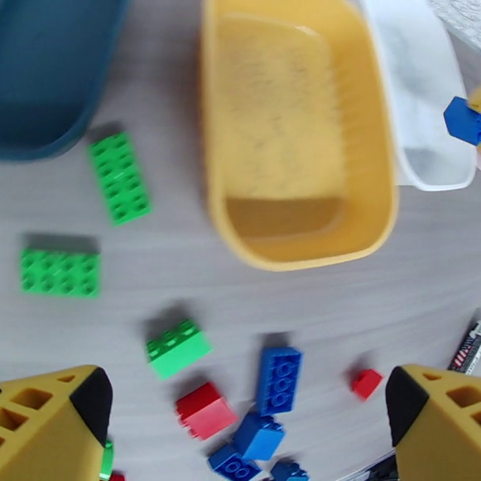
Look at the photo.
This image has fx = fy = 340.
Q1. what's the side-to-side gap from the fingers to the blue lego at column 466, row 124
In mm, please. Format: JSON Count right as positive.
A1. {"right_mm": 226}

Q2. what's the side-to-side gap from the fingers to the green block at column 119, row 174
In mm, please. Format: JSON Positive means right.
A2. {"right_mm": -88}

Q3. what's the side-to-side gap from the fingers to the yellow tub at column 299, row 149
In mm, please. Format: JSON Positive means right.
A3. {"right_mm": 55}

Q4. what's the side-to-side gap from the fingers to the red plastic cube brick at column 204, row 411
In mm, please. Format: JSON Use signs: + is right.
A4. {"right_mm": -30}

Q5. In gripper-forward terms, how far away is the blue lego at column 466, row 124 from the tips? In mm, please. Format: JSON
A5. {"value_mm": 219}

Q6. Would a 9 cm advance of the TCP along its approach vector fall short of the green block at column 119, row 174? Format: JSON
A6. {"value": true}

